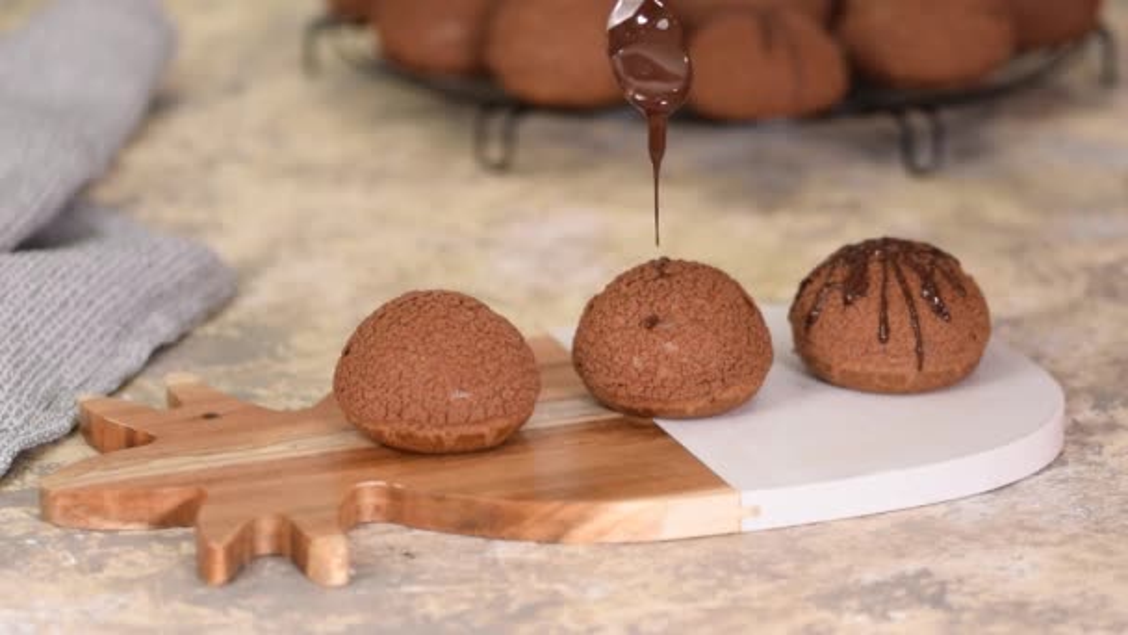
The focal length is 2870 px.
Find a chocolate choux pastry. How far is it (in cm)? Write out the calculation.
Location: (436, 375)
Edge pixels: (336, 370), (538, 379)
Apparent size = sqrt((538 - 336)^2 + (379 - 370)^2) = 202 px
Real size ≈ 6.4 cm
Depth = focal length * real size / apparent size = 2870 * 6.4 / 202 = 90.9 cm
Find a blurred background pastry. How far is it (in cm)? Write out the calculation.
Location: (765, 65)
Edge pixels: (694, 64), (845, 67)
Apparent size = sqrt((845 - 694)^2 + (67 - 64)^2) = 151 px
Real size ≈ 6.2 cm
Depth = focal length * real size / apparent size = 2870 * 6.2 / 151 = 117.8 cm
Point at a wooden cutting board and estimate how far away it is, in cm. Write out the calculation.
Location: (553, 463)
Edge pixels: (41, 492), (1058, 440)
Apparent size = sqrt((1058 - 41)^2 + (492 - 440)^2) = 1018 px
Real size ≈ 32.1 cm
Depth = focal length * real size / apparent size = 2870 * 32.1 / 1018 = 90.5 cm
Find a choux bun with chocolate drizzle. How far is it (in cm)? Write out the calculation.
Location: (891, 318)
Edge pixels: (791, 314), (989, 322)
Apparent size = sqrt((989 - 791)^2 + (322 - 314)^2) = 198 px
Real size ≈ 6.6 cm
Depth = focal length * real size / apparent size = 2870 * 6.6 / 198 = 95.7 cm
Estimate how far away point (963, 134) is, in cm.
135.2
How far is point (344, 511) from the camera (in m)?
0.89
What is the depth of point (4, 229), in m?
1.06
